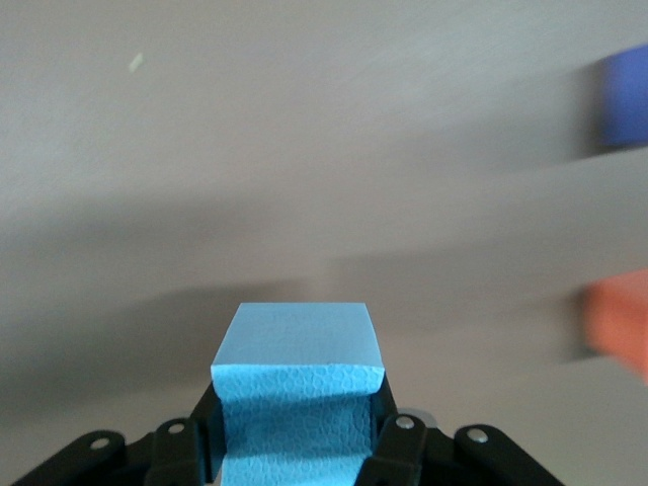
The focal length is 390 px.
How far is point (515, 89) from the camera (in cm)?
26.0
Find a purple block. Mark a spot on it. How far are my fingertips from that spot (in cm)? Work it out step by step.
Where the fingertips would meet: pixel (300, 387), depth ≈ 16.4 cm
Purple block: pixel (624, 99), depth ≈ 25.8 cm
Forward = object depth - fingertip depth = 25.8 - 16.4 = 9.4 cm
Right of the fingertips ≈ 20.9 cm
Down from the fingertips ≈ -15.6 cm
Straight-line distance = √(forward² + right² + down²) = √(9.4² + 20.9² + (-15.6)²) = 27.7 cm
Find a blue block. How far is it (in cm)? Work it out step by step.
Position in the image: (297, 380)
Edges: (218, 394), (372, 394)
Size in pixels = 372 - 218 = 154 px
Actual size ≈ 5.3 cm
Distance from the camera = focal length × actual size / size in pixels = 390 × 5.3 / 154 = 13.4 cm
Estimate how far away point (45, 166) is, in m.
0.238
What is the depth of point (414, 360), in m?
0.305
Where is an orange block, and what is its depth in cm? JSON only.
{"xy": [618, 322], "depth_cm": 28.6}
